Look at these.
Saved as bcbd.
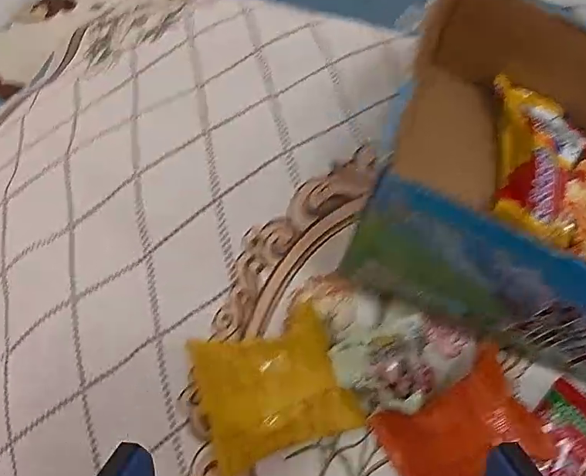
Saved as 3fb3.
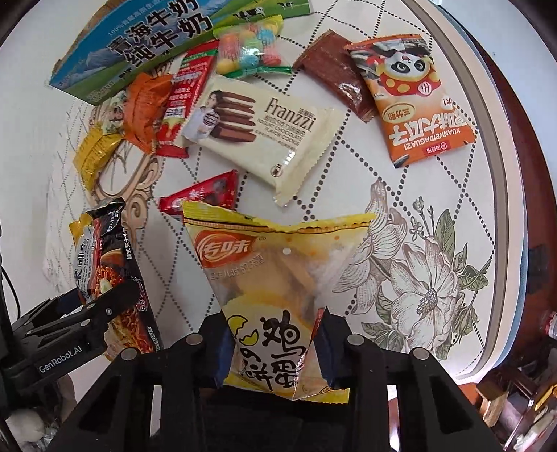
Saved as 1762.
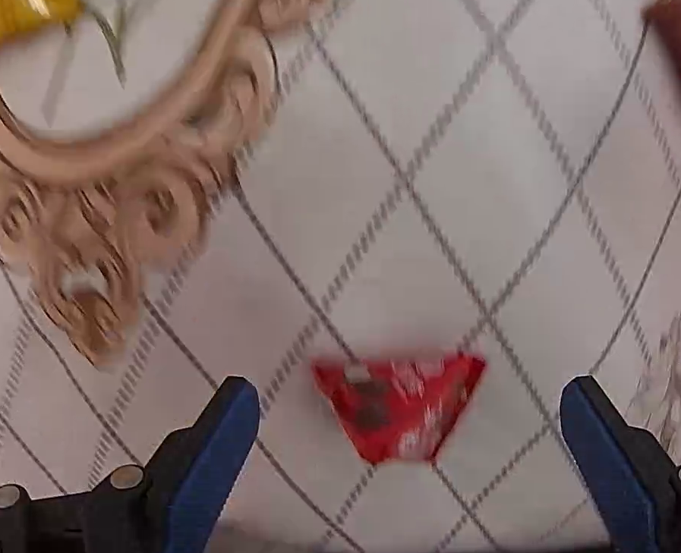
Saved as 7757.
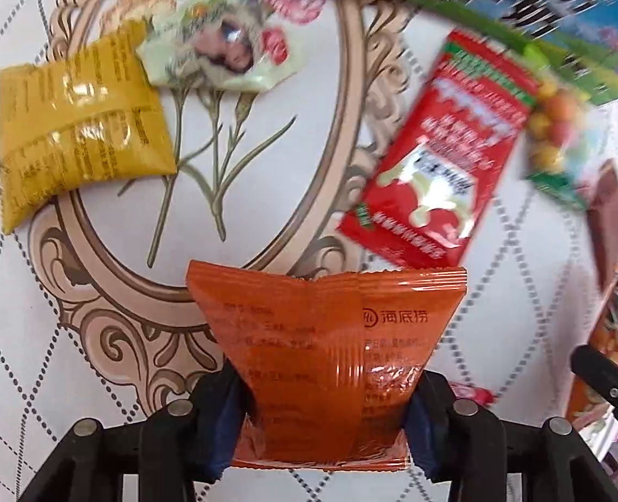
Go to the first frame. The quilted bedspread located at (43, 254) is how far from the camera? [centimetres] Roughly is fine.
32 centimeters
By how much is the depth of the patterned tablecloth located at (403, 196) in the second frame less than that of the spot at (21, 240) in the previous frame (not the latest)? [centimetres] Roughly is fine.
3 centimeters
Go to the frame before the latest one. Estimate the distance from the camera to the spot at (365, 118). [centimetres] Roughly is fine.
17 centimeters
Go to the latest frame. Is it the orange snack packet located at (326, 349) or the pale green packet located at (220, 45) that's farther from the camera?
the pale green packet
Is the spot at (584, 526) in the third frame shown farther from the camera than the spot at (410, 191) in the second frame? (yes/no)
yes
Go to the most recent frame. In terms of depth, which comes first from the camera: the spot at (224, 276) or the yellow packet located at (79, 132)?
the spot at (224, 276)
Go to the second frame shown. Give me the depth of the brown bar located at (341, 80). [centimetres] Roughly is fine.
15 centimeters
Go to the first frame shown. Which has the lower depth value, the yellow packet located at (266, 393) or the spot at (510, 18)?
the yellow packet located at (266, 393)
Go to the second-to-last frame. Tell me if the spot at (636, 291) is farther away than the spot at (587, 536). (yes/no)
no
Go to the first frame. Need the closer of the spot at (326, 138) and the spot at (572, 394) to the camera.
the spot at (572, 394)
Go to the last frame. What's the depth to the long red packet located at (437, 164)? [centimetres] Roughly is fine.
14 centimeters
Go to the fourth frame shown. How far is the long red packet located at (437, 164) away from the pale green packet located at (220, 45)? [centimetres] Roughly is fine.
12 centimeters
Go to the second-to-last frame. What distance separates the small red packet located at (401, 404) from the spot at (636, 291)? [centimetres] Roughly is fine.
12 centimeters
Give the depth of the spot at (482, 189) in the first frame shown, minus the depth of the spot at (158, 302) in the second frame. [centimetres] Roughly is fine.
14 centimeters
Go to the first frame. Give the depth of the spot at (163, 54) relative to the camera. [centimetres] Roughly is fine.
41 centimeters
